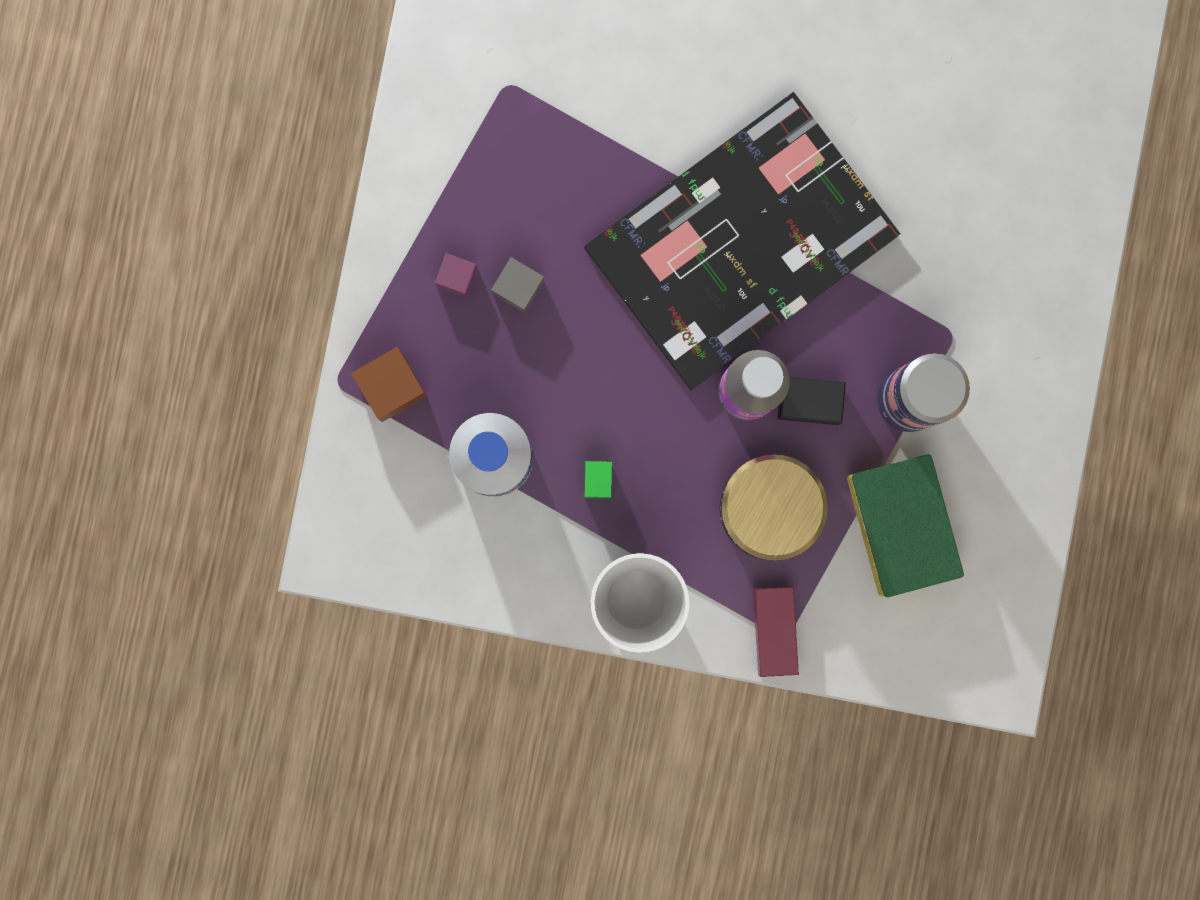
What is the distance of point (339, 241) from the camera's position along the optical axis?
2.433 meters

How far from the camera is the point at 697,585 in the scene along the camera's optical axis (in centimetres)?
176.0

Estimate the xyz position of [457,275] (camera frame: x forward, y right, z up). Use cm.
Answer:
(174.2, -11.5, 14.1)

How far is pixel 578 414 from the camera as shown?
1.765 m

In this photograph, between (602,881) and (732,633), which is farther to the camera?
(602,881)

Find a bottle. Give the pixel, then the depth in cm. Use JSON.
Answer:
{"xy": [753, 385], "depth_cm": 162.1}

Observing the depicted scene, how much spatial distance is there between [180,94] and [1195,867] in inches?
56.48

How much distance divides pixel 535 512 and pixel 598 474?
6.9 cm

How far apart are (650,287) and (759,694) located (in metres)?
0.787

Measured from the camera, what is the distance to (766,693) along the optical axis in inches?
95.12

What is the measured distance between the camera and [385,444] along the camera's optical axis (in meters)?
1.764

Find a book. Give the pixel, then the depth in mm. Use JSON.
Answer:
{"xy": [742, 240], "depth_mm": 1759}

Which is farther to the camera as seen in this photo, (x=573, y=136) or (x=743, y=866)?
(x=743, y=866)

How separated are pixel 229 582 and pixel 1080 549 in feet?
3.139

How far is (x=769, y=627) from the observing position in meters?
1.736

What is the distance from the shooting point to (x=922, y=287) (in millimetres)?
1776

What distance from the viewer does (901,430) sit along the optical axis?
175.9 centimetres

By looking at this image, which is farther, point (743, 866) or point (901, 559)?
point (743, 866)

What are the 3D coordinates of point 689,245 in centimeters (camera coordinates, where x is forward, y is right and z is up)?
(175.8, 7.3, 16.7)
